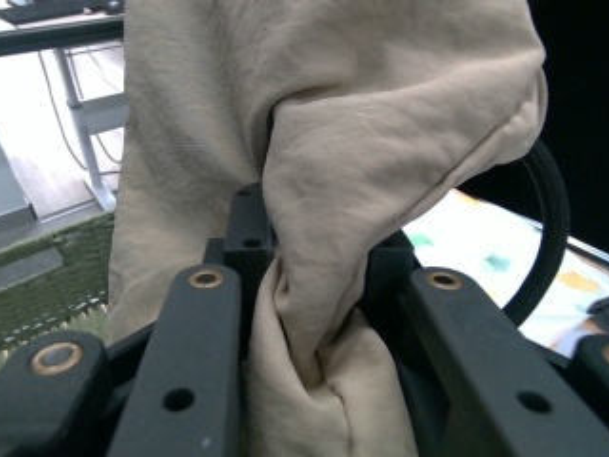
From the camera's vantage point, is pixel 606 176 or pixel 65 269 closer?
pixel 65 269

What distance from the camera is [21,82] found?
1.625m

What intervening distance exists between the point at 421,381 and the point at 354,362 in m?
0.012

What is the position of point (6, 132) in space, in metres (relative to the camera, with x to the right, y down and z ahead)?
(-1.254, -0.405, 1.640)

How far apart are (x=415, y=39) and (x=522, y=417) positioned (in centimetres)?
7.2

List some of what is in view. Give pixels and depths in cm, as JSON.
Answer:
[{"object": "garment", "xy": [318, 191], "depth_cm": 7.8}]

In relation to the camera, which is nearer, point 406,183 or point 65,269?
point 406,183

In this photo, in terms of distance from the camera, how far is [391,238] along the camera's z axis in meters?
0.085

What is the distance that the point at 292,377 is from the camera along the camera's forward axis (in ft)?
0.236

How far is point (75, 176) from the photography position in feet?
5.805

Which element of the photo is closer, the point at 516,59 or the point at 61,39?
the point at 516,59

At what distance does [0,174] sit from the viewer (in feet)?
4.696

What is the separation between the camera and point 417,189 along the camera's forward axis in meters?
0.080

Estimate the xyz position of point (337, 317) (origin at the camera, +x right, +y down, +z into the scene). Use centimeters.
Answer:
(0.6, 1.7, 8.1)

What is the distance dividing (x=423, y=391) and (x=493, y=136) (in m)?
0.051

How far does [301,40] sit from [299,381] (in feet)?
0.224

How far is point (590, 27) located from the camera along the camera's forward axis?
83.9cm

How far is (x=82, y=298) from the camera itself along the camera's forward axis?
458 millimetres
